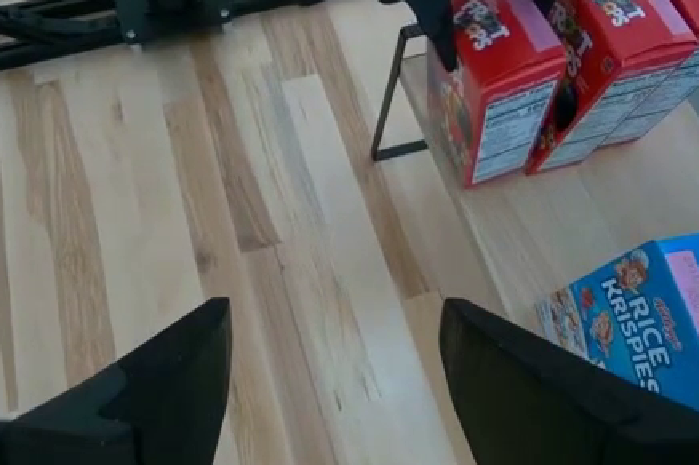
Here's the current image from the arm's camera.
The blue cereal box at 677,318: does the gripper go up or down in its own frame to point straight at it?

Down.

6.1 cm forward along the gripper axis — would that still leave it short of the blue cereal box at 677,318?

Yes.

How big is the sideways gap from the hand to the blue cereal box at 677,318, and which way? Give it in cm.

Right by 14.9 cm.

